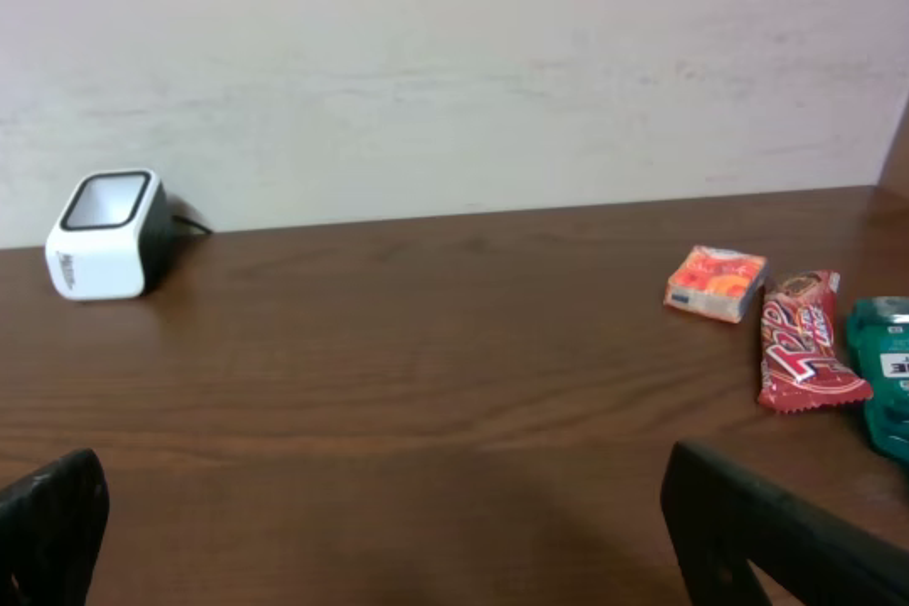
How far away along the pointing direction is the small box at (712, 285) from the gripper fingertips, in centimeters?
Measured along the approach axis, the fingertips are short of the small box at (712, 285) by 31.1 cm.
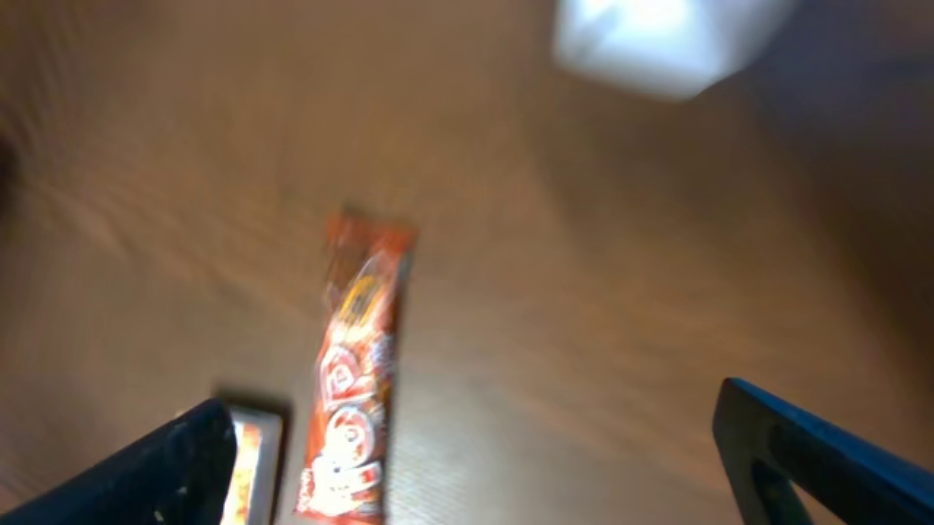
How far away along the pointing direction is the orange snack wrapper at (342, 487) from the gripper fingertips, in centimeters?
Measured along the approach axis, the fingertips are short of the orange snack wrapper at (342, 487) by 11.6 cm.
